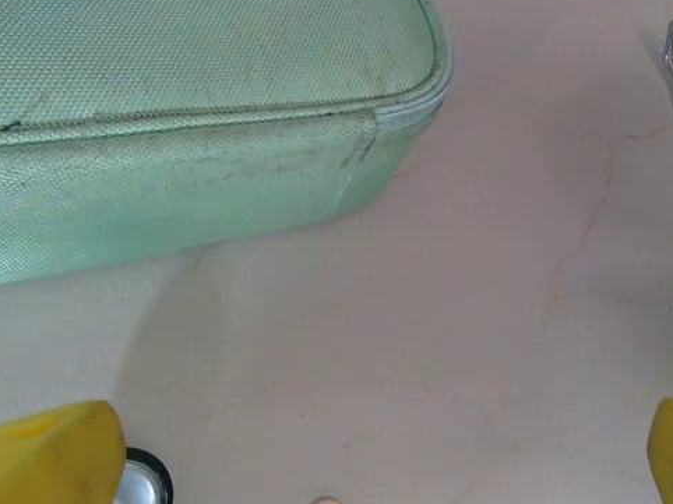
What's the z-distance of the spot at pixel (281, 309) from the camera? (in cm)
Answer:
25.6
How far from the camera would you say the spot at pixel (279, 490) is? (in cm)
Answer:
22.5
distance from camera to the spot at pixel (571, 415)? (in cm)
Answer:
27.4
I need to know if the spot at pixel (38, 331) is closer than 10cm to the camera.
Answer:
no
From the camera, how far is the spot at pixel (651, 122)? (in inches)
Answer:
15.4
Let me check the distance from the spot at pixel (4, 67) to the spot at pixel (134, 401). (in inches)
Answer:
5.1
